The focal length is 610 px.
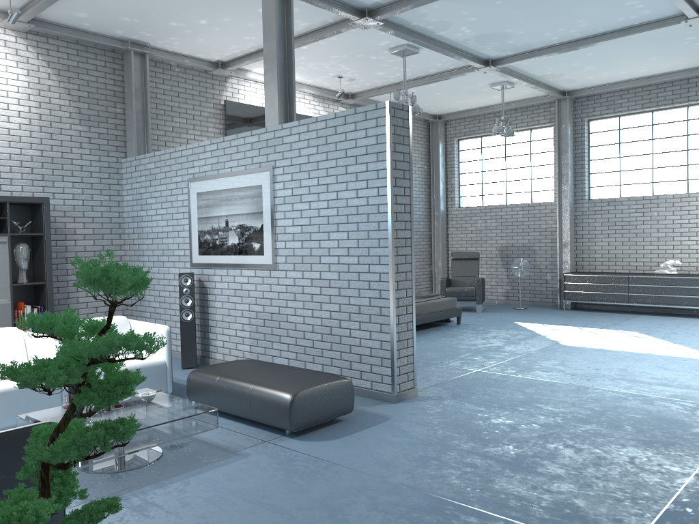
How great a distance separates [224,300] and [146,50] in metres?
3.76

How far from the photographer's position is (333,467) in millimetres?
3646

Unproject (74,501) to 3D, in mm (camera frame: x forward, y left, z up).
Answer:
(3242, 1475, -1285)

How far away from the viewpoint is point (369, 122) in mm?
5097

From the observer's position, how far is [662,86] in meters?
10.2

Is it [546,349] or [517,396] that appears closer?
[517,396]

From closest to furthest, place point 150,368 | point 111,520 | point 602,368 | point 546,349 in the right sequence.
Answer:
1. point 111,520
2. point 150,368
3. point 602,368
4. point 546,349

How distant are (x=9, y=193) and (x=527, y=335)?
6.77 meters

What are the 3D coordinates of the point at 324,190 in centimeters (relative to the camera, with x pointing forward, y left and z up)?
(549, 23, 65)

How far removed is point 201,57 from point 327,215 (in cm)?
441

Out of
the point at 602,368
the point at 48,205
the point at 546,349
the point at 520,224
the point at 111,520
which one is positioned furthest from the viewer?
the point at 520,224

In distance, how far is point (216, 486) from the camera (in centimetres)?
340

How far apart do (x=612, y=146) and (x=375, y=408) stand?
27.2ft

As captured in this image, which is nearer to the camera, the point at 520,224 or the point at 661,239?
the point at 661,239

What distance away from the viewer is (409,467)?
11.9ft

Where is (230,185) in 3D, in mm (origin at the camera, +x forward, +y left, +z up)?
(6402, 1260, 805)

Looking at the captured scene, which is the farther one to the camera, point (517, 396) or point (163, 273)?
point (163, 273)

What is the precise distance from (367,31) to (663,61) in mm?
4894

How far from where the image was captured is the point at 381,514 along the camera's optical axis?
301cm

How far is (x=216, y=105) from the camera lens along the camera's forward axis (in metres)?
9.08

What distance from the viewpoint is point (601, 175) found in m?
11.2

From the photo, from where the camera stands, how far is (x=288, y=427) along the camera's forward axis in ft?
13.6

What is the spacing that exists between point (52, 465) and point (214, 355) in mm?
5111
